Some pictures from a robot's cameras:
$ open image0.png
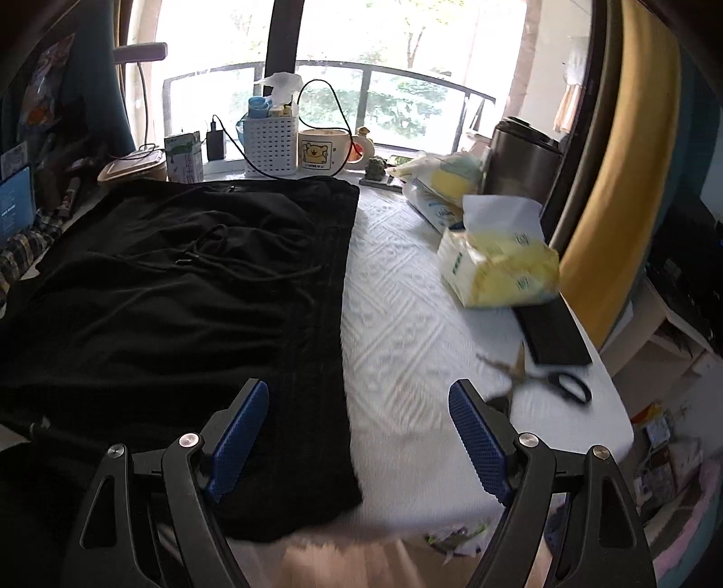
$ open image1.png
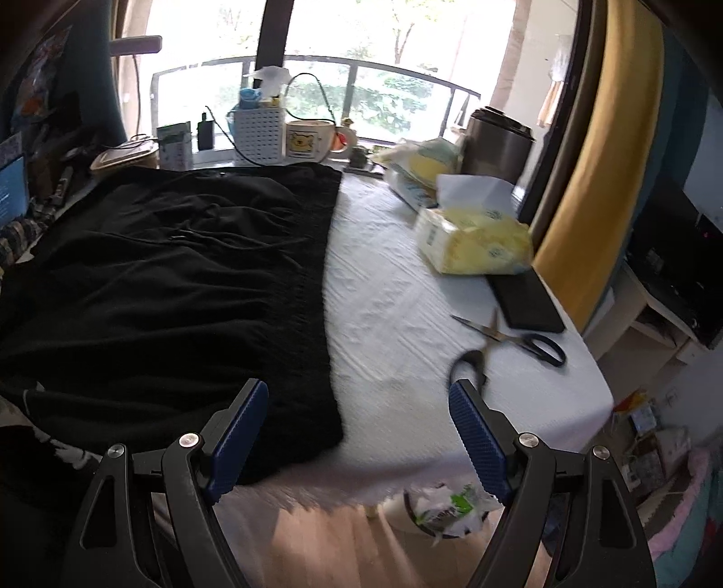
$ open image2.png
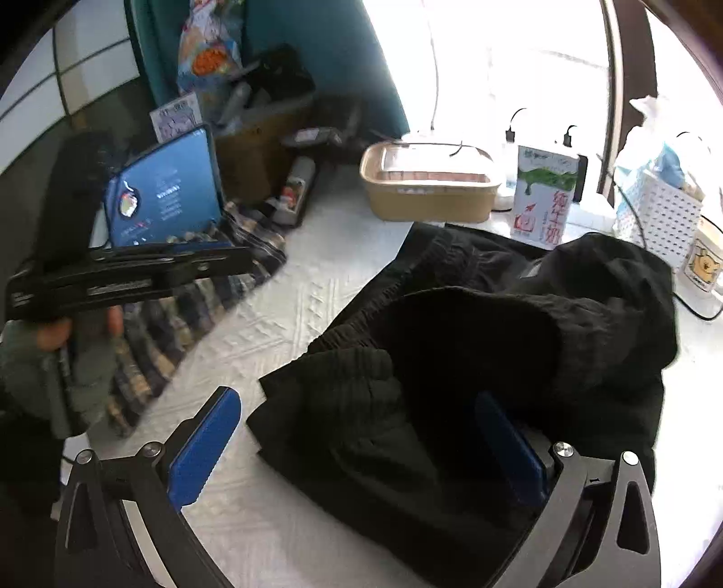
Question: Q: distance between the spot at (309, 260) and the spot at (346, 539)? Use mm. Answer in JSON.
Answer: {"estimate_mm": 271}

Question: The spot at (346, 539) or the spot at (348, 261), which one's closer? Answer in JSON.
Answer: {"estimate": "spot at (346, 539)"}

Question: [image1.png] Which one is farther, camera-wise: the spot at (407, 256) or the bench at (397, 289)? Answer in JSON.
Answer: {"estimate": "spot at (407, 256)"}

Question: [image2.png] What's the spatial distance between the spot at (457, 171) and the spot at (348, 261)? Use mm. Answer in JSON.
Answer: {"estimate_mm": 167}

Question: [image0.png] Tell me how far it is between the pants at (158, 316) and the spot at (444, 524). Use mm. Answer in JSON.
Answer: {"estimate_mm": 257}

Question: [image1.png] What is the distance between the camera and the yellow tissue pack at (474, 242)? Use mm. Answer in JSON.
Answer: {"estimate_mm": 245}

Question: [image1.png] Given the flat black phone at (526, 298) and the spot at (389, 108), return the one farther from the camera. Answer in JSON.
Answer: {"estimate": "spot at (389, 108)"}

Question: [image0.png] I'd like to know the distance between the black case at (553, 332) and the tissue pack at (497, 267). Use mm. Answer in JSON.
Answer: {"estimate_mm": 99}

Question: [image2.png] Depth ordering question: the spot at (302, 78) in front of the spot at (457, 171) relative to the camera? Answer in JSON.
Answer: {"estimate": false}

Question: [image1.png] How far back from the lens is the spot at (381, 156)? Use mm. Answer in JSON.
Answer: {"estimate_mm": 365}

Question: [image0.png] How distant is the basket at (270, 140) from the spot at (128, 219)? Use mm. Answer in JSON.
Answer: {"estimate_mm": 288}

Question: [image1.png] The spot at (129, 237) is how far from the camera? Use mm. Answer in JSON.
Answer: {"estimate_mm": 249}

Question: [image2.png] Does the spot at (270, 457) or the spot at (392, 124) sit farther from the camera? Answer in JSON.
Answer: {"estimate": "spot at (392, 124)"}

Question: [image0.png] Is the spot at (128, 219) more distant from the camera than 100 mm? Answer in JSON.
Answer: {"estimate": true}

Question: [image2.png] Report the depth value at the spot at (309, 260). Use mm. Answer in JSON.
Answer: {"estimate_mm": 310}

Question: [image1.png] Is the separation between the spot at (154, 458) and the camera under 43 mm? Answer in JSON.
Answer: {"estimate": false}

